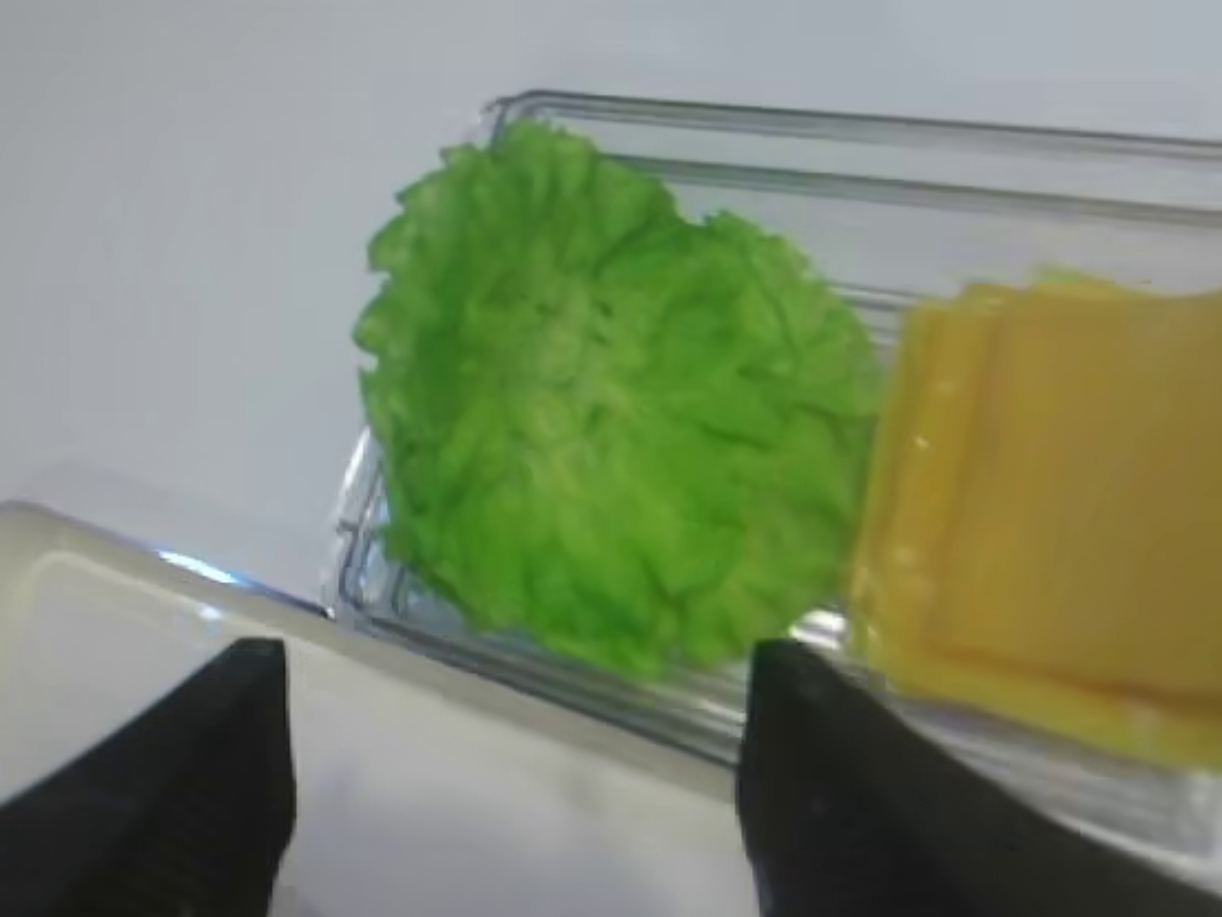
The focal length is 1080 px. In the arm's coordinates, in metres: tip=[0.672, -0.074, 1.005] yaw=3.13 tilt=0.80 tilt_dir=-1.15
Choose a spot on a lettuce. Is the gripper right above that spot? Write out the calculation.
Lettuce: pixel (618, 393)
Going straight down, the gripper lands at: (778, 803)
Gap right in the image ≈ -0.023 m
Gap up in the image ≈ 0.094 m
Image right, in the arm's axes = (cos(yaw), sin(yaw)) = (cos(3.13), sin(3.13)) = (-1.000, 0.012)
Image up, in the arm's axes = (-sin(yaw), cos(yaw)) = (-0.012, -1.000)
Move = gap right * image right + gap up * image up = -0.023 * (-1.000, 0.012) + 0.094 * (-0.012, -1.000) = (0.022, -0.094) m
Target = tip + move = (0.672, -0.074) + (0.022, -0.094) = (0.694, -0.168) m
Length of the move = sqrt(0.022^2 + (-0.094)^2) = 0.097 m
Lined up (within 0.02 m)? 0.097 >= 0.02, so no
